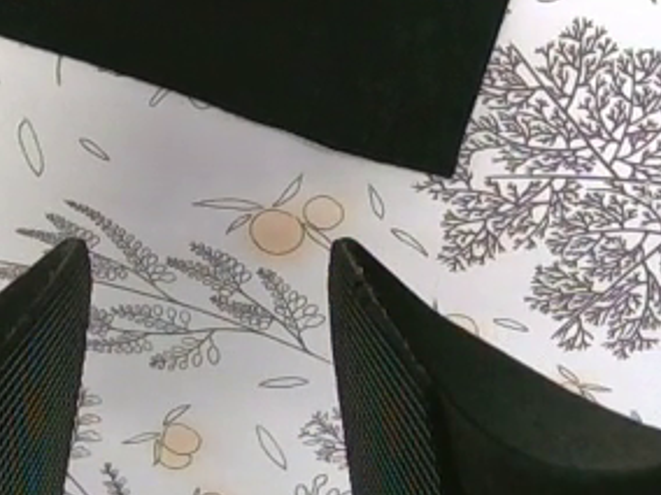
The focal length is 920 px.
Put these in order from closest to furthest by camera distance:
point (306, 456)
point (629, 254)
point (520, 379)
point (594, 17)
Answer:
1. point (520, 379)
2. point (594, 17)
3. point (629, 254)
4. point (306, 456)

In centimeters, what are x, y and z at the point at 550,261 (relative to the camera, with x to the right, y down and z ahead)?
(4.6, 0.2, 20.4)

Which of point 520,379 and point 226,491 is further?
point 226,491

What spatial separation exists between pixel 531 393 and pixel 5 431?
0.05 m

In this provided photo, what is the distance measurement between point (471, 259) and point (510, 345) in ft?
0.08

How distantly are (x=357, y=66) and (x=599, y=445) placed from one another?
120 millimetres

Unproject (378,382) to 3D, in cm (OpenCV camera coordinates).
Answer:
(0.5, 1.5, 10.6)

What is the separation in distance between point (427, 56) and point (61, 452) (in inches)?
4.08

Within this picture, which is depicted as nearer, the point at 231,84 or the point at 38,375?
the point at 38,375

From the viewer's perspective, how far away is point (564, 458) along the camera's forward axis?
6.8cm

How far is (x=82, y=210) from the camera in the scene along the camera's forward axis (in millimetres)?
195

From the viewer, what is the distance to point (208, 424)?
22.1 cm

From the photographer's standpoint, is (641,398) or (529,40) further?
(641,398)

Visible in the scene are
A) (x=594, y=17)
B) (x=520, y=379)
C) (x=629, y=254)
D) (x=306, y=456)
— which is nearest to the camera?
(x=520, y=379)

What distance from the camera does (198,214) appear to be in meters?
0.20

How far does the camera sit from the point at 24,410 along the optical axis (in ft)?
0.32

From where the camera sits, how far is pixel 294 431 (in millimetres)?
223

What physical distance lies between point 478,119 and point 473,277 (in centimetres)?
3.6

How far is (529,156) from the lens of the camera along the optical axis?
193 millimetres

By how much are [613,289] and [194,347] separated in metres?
0.09

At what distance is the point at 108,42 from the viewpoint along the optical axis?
0.581 feet

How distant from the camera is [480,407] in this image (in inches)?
3.36

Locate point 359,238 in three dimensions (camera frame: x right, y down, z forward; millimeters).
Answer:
(6, -2, 200)
